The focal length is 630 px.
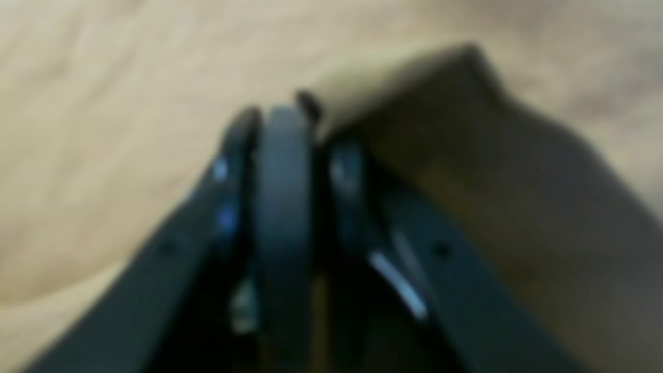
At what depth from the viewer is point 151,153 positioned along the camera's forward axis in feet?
0.700

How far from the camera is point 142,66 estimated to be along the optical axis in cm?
22.8

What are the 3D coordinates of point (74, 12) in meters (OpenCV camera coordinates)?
(-0.105, -0.071, 0.254)

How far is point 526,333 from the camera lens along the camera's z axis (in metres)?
0.069

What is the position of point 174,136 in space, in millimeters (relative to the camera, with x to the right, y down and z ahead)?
(-53, -17, 211)

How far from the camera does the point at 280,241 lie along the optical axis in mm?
89

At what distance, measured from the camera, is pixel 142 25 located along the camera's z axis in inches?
9.23

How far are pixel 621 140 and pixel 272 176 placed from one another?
0.093 metres

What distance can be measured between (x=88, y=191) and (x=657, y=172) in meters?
0.179

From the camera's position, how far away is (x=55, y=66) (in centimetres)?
25.0

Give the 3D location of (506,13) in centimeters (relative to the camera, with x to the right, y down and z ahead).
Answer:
(4.7, -4.6, 17.1)

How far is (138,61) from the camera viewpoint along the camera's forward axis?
231 mm

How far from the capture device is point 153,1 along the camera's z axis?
0.235m

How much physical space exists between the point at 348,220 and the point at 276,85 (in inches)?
4.55

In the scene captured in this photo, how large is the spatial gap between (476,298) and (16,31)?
0.259 metres

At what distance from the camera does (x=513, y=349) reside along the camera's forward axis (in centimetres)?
6.6

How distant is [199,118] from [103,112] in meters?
0.046
